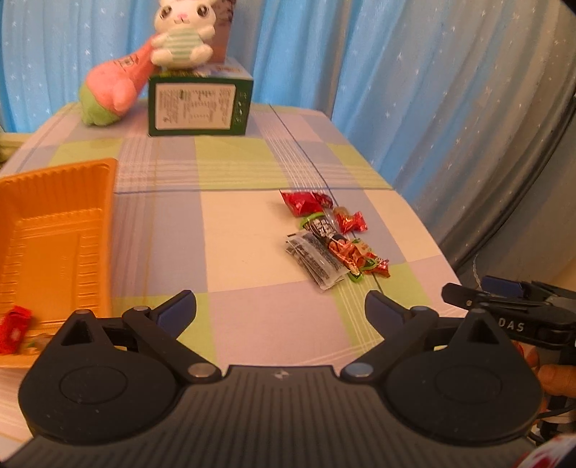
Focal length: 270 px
Which sits closer to the camera, the plush rabbit @ (183, 32) or the orange ribbed tray @ (54, 230), in this frame?
Options: the orange ribbed tray | the plush rabbit

the orange ribbed tray

Is the green box @ (200, 104) or is the spot at (321, 214) the farther one from the camera?
Options: the spot at (321, 214) | the green box @ (200, 104)

the green box @ (200, 104)

Given the bench @ (251, 230) and the spot at (115, 252), return the one farther from the camera.
Options: the spot at (115, 252) | the bench @ (251, 230)

the bench @ (251, 230)

Estimate, in the real 3D scene, the distance from the green box @ (200, 104) to the orange ribbed tray @ (54, 230).
Options: 52.6 centimeters | 34.4 centimeters

34.4 centimeters

Can you tell how far the spot at (125, 238) is from the camera?
Options: 20.7 centimeters | 14.2 centimeters | 30.1 centimeters

30.1 centimeters

Camera distance of the spot at (89, 254)?
Options: 12.5 centimeters | 26.8 centimeters

26.8 centimeters

Which sits closer to the camera, the spot at (308, 57) or the spot at (220, 385), in this frame?
Options: the spot at (308, 57) | the spot at (220, 385)

the spot at (220, 385)

